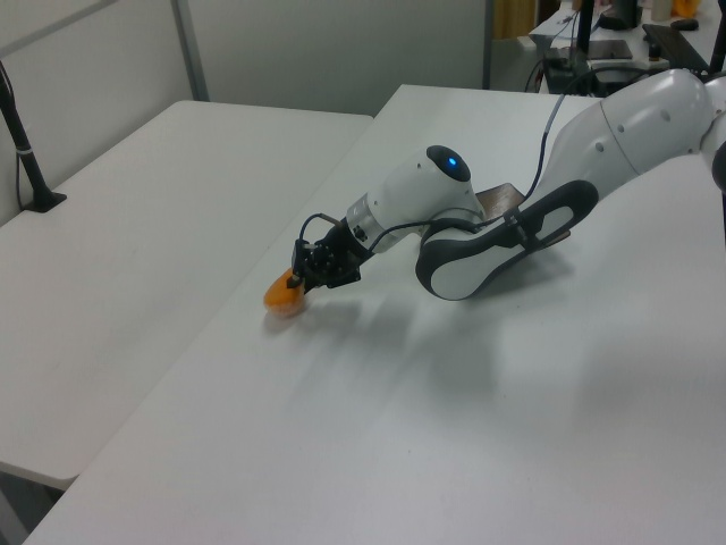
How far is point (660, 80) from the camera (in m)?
0.839
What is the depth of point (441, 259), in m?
0.921
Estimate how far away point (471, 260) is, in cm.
91.2
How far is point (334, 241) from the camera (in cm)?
104.2
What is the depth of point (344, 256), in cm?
104.1
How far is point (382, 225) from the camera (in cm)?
99.0
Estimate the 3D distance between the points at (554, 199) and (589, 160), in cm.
6.4
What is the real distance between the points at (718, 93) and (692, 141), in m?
0.074
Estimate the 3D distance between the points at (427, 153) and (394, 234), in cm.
12.9
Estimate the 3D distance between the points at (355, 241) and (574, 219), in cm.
31.9
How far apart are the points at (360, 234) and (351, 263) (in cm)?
7.0
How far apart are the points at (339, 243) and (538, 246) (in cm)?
29.5
